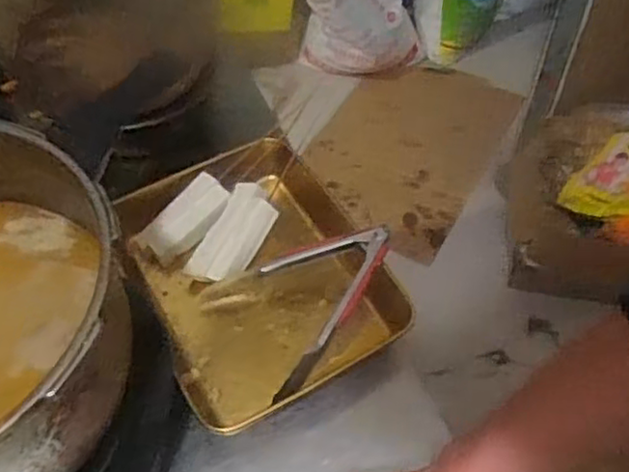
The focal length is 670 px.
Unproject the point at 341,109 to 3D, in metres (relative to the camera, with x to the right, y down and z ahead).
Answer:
(0.085, -0.401, 2.110)

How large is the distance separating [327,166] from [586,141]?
2.421 ft

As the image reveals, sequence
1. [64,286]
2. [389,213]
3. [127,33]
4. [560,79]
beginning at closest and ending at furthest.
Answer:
[64,286], [127,33], [560,79], [389,213]

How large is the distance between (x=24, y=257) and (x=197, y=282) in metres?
0.233

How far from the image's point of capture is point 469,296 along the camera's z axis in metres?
1.719

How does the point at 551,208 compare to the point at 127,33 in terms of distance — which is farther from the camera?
the point at 551,208

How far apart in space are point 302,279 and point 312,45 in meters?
1.658

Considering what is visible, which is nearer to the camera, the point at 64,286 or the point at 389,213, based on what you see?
the point at 64,286

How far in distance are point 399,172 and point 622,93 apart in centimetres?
63.4

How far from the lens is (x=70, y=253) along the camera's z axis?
57.6 centimetres

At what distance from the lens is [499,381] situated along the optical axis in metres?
1.605

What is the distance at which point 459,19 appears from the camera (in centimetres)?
214.8

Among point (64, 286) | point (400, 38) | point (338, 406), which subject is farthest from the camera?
point (400, 38)

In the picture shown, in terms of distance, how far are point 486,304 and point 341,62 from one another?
927mm

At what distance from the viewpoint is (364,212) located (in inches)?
74.08

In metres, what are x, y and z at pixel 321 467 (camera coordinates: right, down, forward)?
(0.007, 0.225, 0.650)

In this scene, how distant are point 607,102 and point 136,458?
4.725ft

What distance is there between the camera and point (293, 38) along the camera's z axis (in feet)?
7.341

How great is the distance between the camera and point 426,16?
2127mm

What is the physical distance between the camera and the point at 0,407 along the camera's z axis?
1.622 feet

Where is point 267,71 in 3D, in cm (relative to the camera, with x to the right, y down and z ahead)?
(-15.7, -55.3, 225.3)

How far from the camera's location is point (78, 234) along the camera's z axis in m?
0.585

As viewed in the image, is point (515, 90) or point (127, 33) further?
point (515, 90)
